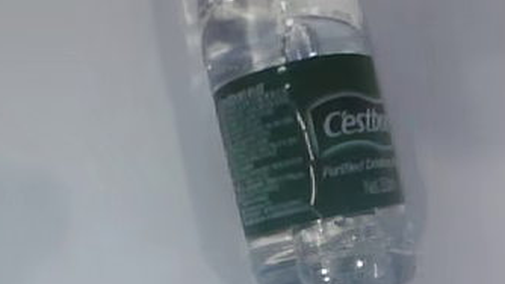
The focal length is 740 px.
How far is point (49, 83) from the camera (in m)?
0.295
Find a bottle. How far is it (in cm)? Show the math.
Position in the image: (304, 126)
Opposite edges: (219, 118), (376, 81)
Size in the image = √((376 - 219)² + (118 - 81)²) = 161 px
True size ≈ 5.6 cm
Distance from the camera = focal length · true size / size in the image = 740 · 5.6 / 161 = 25.7 cm
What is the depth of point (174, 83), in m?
0.297
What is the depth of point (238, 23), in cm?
25.1
